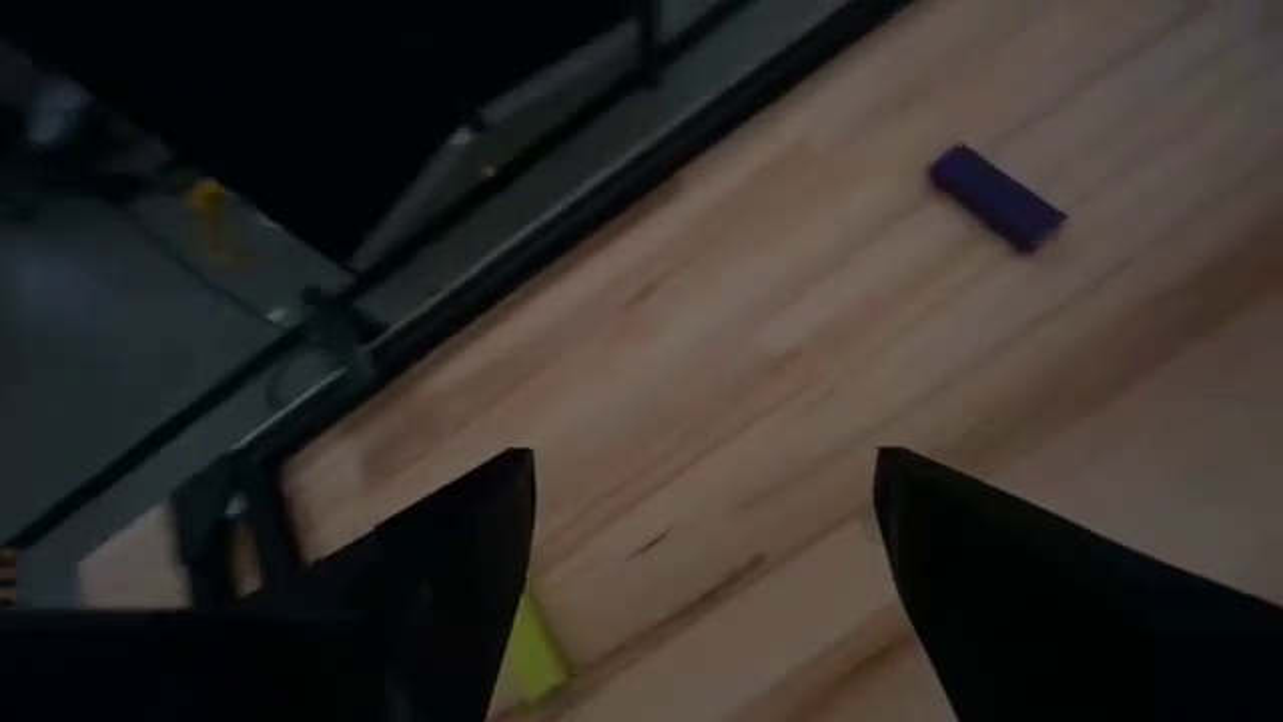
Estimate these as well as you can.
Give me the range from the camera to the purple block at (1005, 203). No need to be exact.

Approximately 35 centimetres.

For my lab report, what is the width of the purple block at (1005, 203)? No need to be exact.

My estimate is 3 centimetres.

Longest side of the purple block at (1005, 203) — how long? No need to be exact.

Around 7 centimetres, longest side.

